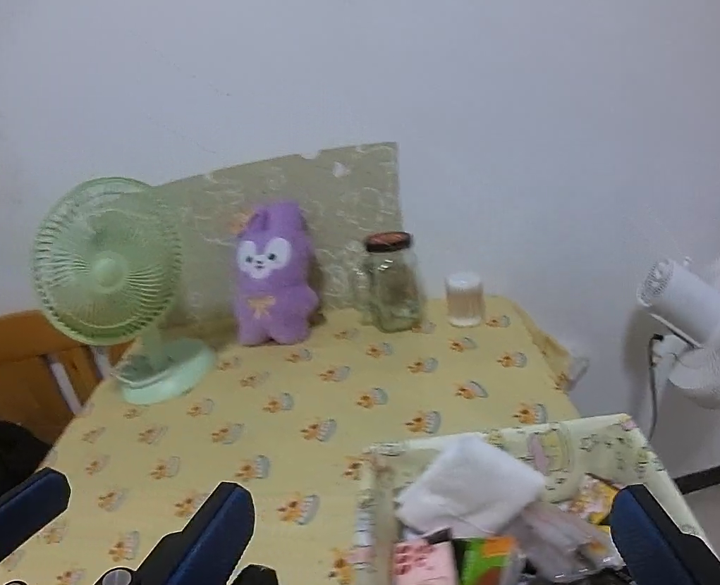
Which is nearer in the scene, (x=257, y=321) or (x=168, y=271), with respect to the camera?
(x=168, y=271)

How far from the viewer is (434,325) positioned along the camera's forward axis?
26.35 inches

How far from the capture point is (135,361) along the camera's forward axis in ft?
2.13

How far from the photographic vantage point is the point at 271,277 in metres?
0.66

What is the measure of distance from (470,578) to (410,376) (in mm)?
335

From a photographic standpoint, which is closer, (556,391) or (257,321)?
(556,391)

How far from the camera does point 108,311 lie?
49.2 cm

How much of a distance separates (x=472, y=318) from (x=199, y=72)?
62.1 centimetres

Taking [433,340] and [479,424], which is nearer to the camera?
[479,424]

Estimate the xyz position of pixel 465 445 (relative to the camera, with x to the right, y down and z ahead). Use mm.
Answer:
(66, 97, 258)

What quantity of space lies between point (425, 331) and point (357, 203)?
0.798ft

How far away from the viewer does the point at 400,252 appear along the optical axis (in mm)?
631

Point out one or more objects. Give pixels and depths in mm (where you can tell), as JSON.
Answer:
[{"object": "glass jar", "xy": [393, 287]}, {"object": "green desk fan", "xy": [107, 266], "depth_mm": 469}, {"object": "folded white cloth", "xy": [470, 488], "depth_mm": 254}, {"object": "small cup", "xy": [465, 298], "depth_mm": 638}, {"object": "yellow patterned table", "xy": [294, 418], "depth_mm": 496}, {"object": "purple plush toy", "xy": [274, 270], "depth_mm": 664}]

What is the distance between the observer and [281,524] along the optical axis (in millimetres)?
347

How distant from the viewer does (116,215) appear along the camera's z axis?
0.47 meters

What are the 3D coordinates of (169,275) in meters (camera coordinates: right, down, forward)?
(-0.253, -0.030, 0.541)

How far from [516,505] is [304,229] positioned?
550 millimetres

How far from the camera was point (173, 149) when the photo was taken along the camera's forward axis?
695 mm
